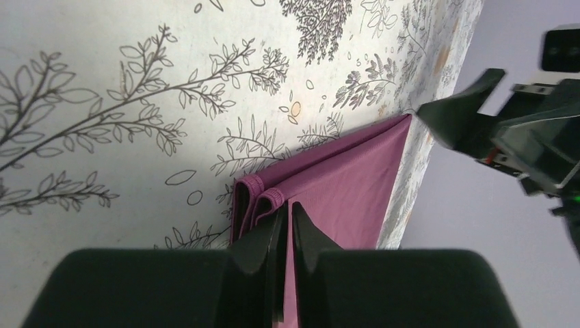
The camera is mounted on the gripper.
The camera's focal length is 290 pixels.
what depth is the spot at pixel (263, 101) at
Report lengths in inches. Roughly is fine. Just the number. 4
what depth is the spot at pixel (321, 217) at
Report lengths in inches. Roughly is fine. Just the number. 8
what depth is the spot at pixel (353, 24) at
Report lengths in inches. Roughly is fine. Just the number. 6
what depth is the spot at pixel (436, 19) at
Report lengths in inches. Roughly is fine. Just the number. 11
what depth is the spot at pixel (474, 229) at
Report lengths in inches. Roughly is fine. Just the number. 28
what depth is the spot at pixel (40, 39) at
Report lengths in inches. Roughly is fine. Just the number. 2
